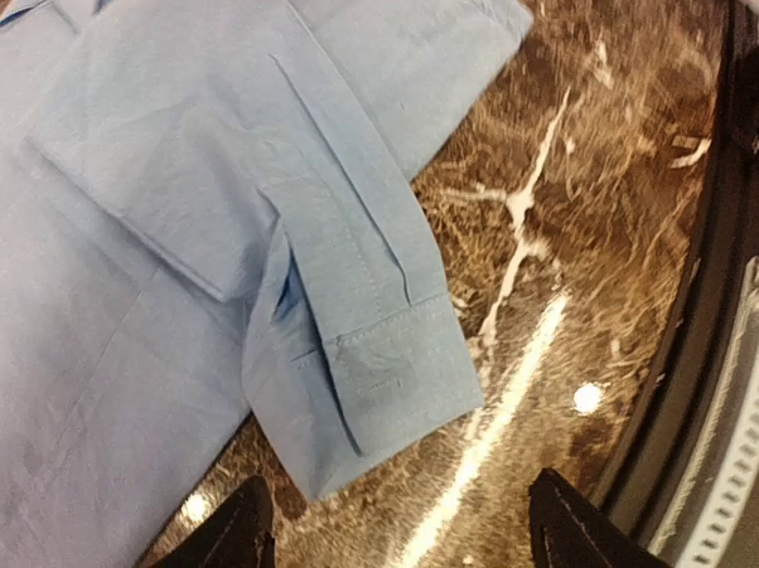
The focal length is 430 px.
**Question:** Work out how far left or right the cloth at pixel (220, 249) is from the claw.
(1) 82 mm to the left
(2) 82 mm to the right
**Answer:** (1)

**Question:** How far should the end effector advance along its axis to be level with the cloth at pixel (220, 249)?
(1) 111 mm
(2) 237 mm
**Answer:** (1)

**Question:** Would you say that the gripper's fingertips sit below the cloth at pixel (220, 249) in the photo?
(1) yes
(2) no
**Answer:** (1)

